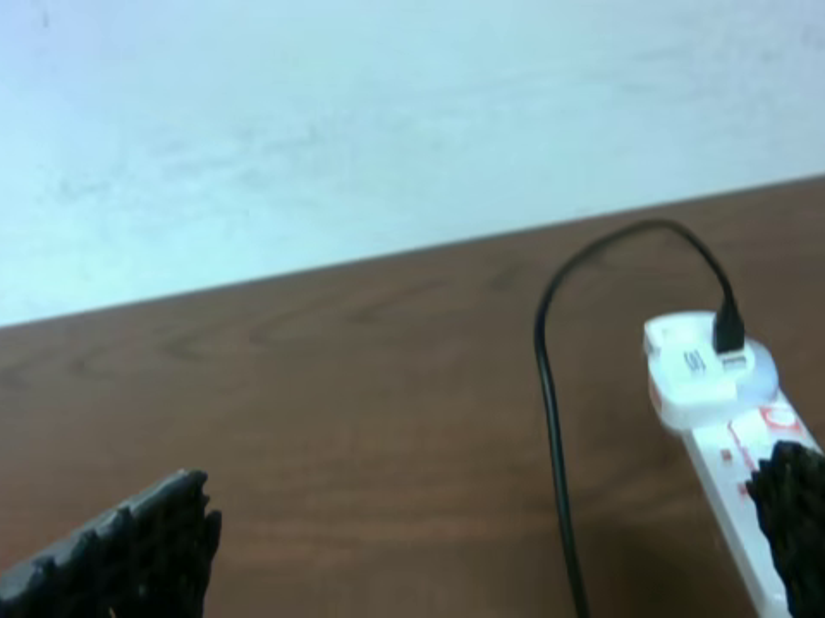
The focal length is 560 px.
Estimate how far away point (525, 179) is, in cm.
57.2
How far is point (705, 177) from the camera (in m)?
0.57
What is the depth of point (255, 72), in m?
0.50
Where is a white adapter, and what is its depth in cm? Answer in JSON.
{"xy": [722, 405], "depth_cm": 31.5}
